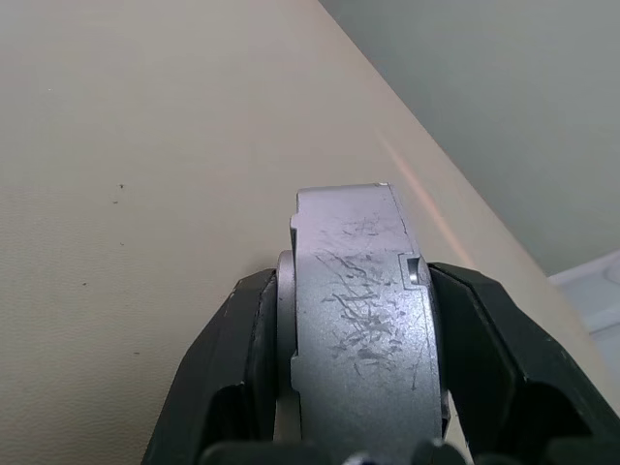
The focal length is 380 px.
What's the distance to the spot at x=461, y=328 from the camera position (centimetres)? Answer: It's roughly 8.0 cm from the lens.
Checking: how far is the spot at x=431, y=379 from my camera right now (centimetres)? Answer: 7.8 cm.
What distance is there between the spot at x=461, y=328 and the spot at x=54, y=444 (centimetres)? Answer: Roughly 9.5 cm in a straight line.
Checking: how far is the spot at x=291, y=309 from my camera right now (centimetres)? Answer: About 9.0 cm from the camera.
